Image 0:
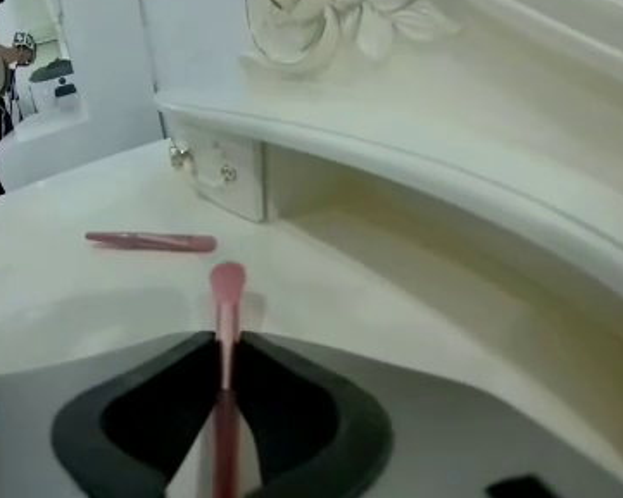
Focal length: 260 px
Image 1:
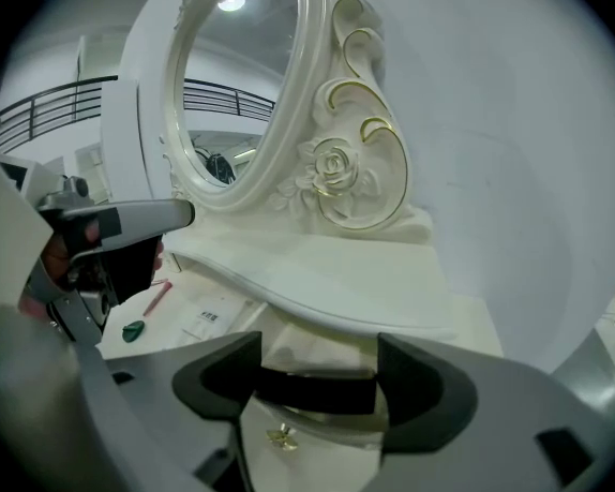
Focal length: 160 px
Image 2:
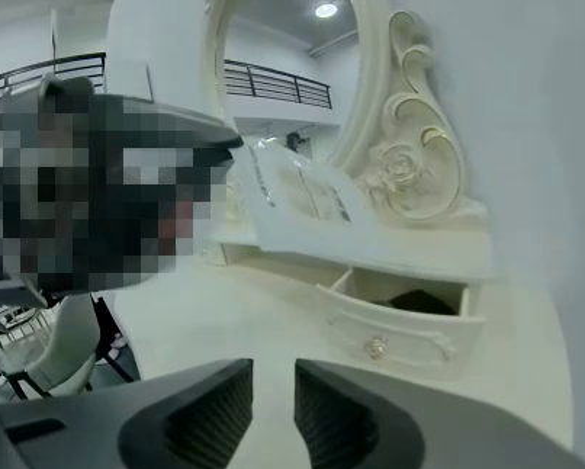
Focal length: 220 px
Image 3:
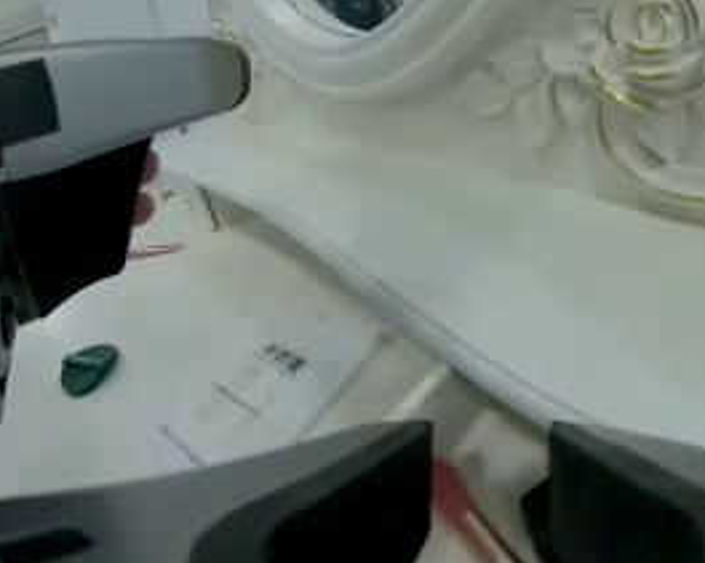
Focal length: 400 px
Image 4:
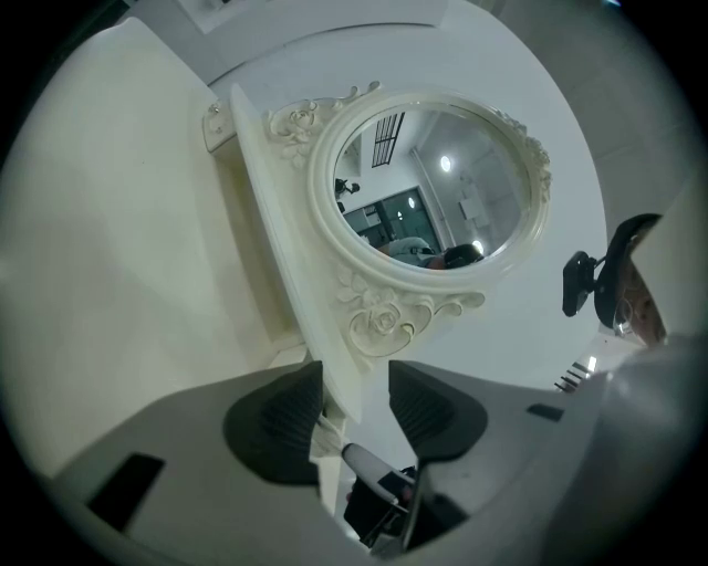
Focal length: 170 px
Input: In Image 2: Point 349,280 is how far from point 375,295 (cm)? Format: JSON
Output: {"result_cm": 5}
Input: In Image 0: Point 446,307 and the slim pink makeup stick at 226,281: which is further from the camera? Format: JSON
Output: {"result": "point 446,307"}
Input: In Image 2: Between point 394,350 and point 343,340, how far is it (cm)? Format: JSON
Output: {"result_cm": 6}
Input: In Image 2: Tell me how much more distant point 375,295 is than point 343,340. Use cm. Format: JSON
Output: {"result_cm": 6}
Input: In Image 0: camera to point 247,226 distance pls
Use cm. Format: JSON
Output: {"result_cm": 20}
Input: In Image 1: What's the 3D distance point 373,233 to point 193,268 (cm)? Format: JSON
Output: {"result_cm": 46}
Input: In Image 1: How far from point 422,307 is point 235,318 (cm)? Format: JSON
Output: {"result_cm": 24}
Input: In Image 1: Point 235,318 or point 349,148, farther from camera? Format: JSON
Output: {"result": "point 235,318"}
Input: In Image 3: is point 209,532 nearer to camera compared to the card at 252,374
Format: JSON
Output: {"result": true}
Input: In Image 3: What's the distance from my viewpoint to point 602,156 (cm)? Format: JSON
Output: {"result_cm": 17}
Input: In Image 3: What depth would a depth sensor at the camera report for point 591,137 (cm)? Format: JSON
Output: {"result_cm": 17}
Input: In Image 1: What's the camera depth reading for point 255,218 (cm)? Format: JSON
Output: {"result_cm": 30}
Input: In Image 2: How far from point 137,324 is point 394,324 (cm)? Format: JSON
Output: {"result_cm": 44}
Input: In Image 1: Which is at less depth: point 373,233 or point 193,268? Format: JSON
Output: {"result": "point 373,233"}
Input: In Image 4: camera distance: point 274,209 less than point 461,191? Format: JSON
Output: {"result": true}
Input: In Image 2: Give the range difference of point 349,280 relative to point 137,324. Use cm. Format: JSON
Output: {"result_cm": -8}
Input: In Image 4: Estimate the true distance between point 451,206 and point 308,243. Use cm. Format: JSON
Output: {"result_cm": 541}
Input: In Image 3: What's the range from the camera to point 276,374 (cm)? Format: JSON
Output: {"result_cm": 28}
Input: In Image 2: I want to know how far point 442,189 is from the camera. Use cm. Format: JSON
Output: {"result_cm": 28}
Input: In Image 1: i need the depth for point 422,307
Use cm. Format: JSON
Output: {"result_cm": 10}
